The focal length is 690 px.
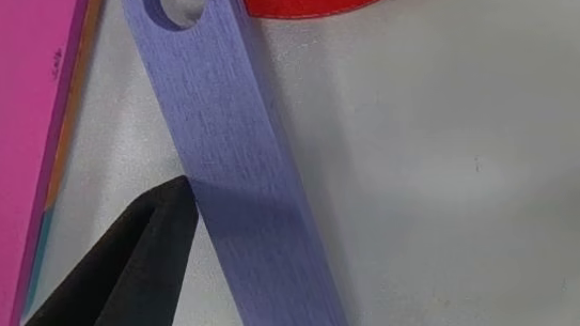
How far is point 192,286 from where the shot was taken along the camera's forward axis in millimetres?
139

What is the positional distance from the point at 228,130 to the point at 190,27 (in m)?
0.019

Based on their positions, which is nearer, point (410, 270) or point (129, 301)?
point (129, 301)

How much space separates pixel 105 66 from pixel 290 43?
0.034 metres

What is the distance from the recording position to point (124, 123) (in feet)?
0.447

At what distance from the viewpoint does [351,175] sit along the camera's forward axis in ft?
0.431

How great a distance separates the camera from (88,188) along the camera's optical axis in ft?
0.456

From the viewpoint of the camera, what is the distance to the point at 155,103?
13.5 cm

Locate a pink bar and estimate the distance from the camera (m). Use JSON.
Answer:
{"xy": [12, 94], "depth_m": 0.127}

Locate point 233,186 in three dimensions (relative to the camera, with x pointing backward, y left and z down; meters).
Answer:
(-0.128, 0.010, 0.004)

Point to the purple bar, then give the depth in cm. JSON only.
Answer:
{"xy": [239, 177], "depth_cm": 12.8}

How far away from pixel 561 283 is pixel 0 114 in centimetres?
10.6

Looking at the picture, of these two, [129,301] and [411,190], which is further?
[411,190]

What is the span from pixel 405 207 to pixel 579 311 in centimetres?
4.1

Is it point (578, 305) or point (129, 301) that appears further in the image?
point (578, 305)

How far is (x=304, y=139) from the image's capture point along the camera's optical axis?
132mm

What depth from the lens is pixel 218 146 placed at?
0.418ft

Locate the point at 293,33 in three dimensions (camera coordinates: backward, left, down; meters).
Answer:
(-0.130, -0.001, -0.023)

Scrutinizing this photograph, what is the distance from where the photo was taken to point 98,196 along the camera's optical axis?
5.47 inches
